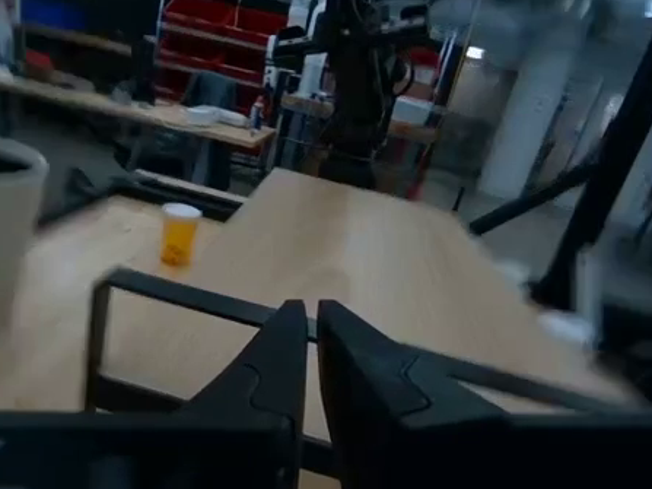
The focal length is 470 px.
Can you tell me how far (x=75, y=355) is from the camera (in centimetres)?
35.2

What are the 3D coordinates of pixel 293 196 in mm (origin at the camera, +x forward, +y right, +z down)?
(423, -30, -43)

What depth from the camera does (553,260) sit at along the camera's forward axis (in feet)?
2.644

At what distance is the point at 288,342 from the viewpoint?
3.18 inches

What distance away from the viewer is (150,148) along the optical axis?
101.84 inches

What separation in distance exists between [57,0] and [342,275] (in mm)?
4837

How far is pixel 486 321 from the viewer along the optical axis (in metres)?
0.276

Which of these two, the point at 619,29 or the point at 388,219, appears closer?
the point at 388,219

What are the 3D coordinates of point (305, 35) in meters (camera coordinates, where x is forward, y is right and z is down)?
(0.571, -0.026, -0.253)

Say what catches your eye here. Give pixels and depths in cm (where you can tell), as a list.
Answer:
- shelf rail [184,298]
- orange bottle [180,235]: 55.3 cm

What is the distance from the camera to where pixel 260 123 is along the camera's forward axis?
2609 mm

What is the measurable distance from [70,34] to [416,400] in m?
4.729

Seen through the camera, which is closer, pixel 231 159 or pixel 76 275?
pixel 76 275

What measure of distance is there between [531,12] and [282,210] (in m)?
4.641

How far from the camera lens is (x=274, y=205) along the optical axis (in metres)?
0.381

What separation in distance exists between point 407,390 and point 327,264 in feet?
0.733

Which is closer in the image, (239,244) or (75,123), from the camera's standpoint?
(239,244)

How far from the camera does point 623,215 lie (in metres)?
0.882
